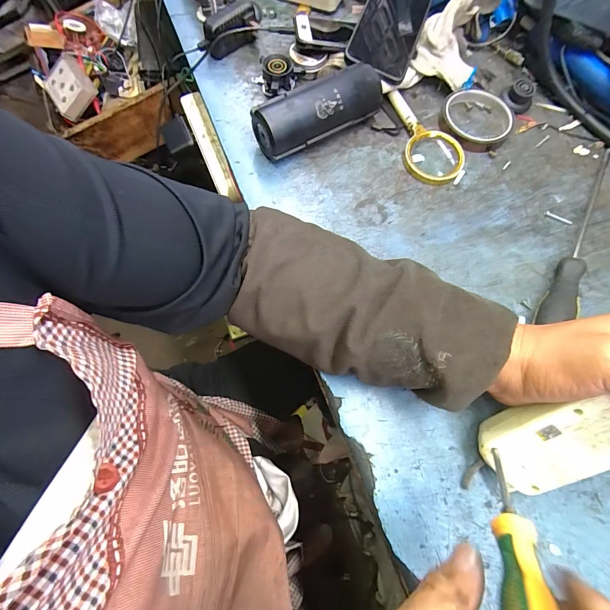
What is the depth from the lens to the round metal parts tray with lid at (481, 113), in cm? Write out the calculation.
Opposite edges: (442, 117), (513, 117)
True size across the view ≈ 8.9 cm
Size in the image = 513 - 442 = 71 px
Focal length ≈ 350 px
Depth = focal length · true size / size in the image = 350 · 8.9 / 71 = 43.9 cm
